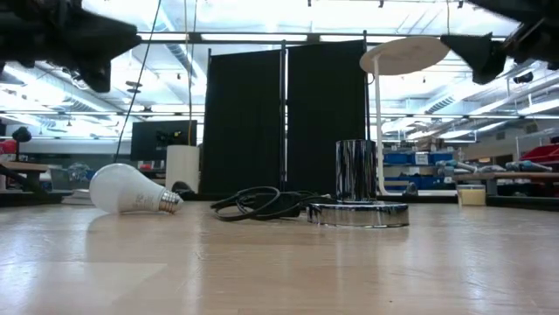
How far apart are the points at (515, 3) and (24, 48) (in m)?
0.58
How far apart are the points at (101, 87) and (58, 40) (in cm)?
9.2
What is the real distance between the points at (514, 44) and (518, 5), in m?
0.07
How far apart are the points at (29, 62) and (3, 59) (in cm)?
2.5
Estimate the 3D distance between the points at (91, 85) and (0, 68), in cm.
12.2
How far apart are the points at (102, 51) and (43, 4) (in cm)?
7.4
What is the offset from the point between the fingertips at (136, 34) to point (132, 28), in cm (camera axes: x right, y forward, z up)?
0.1, -1.2, 0.2
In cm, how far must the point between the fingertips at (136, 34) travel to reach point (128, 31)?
1.5
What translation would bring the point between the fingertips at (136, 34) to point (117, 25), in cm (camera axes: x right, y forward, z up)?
-1.4, -1.9, 0.3
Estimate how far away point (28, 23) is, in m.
0.30
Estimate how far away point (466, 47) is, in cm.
42.1
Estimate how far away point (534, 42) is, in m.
0.35
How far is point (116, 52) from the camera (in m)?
0.38
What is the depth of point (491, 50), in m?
0.42
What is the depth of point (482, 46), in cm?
42.1
